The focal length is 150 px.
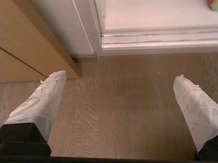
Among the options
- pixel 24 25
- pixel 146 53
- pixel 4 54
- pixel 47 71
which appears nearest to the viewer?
pixel 24 25

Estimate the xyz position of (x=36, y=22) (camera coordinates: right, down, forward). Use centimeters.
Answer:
(-17.8, -14.5, 35.8)

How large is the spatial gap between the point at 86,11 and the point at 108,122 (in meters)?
0.481

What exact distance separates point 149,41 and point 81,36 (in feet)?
1.105

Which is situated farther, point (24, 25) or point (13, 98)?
point (13, 98)

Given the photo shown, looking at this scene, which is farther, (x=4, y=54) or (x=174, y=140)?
(x=174, y=140)

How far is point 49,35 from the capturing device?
42.7 cm

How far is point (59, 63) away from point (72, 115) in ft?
0.911

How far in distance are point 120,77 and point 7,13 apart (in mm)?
538

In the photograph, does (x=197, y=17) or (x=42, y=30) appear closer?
(x=42, y=30)

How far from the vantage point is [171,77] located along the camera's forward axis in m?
0.738

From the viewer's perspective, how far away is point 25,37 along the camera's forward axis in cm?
39.3

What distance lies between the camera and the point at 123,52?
0.766 meters

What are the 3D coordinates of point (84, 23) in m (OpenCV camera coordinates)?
(-0.089, -0.210, 0.529)

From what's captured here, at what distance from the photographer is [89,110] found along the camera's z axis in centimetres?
71.9

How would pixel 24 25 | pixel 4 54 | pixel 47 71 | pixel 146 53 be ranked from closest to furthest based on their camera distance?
pixel 24 25, pixel 4 54, pixel 47 71, pixel 146 53

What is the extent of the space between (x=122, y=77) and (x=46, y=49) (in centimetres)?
40.7

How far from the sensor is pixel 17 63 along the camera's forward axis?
0.545m

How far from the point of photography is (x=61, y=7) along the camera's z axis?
1.463 feet

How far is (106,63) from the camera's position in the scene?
0.782m

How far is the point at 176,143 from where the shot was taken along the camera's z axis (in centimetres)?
65.5

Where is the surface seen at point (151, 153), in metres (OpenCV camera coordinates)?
(0.187, 0.319, 0.651)

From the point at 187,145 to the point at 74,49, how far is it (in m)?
0.668
